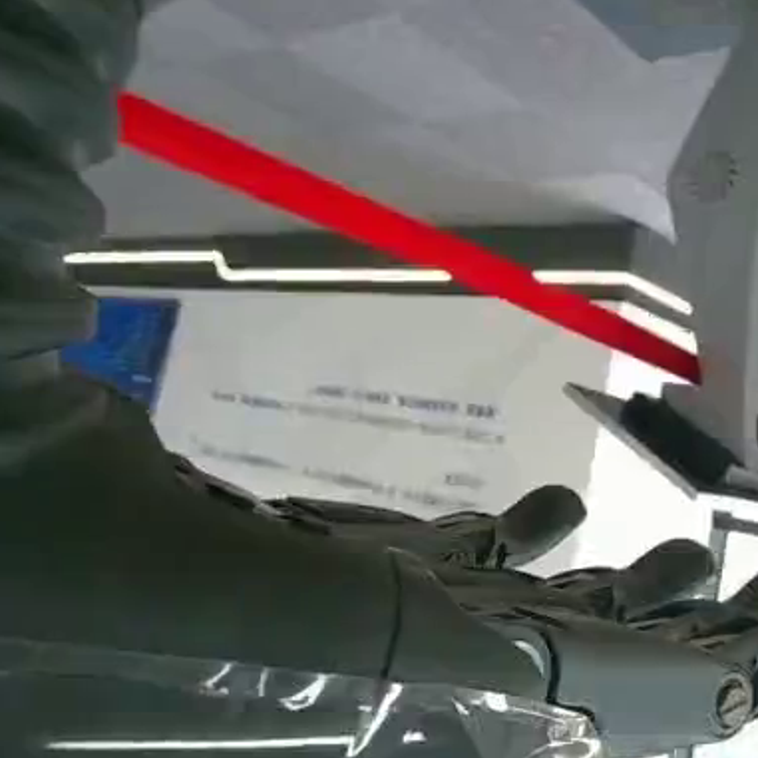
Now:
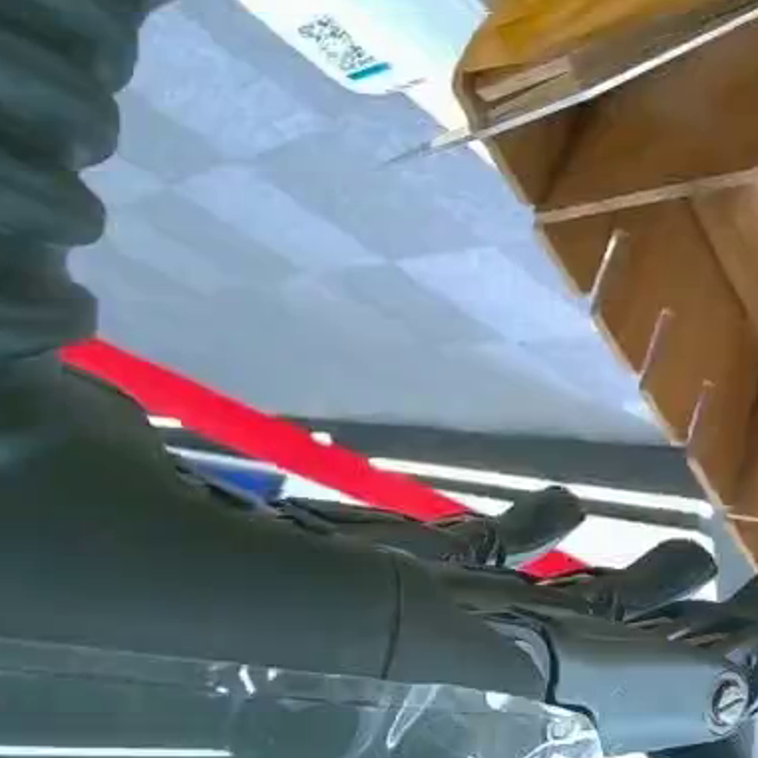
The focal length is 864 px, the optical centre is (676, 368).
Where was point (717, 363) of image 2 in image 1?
out of view
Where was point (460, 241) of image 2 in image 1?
[361, 12]
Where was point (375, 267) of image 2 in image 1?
[264, 52]
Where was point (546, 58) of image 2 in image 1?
out of view
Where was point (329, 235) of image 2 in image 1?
[208, 18]
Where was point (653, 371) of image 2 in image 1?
out of view
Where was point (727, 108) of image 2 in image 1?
out of view
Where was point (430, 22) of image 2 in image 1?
out of view
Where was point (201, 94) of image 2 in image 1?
out of view
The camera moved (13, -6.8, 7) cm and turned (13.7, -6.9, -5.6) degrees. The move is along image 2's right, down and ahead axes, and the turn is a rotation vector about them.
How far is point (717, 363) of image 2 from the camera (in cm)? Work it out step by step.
In image 1: out of view, so can't triangulate
Estimated depth ≈ 24.9 cm
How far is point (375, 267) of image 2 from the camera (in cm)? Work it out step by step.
In image 1: (264, 52)
Lens distortion: small
Corrected for the turn = (264, 52) rotated by (-13.7, 6.9, 5.6) degrees = (424, 251)
Shift in x = 424 - 375 = 49 px
Pixels from centre = 424 - 676 = -252 px
Depth = (focal length * move right - pixels from centre * move ahead) / shift = (864 * 13 - (-252) * 7) / 49 = (11232 - (-1764)) / 49 = 12996 / 49 = 265.2 cm
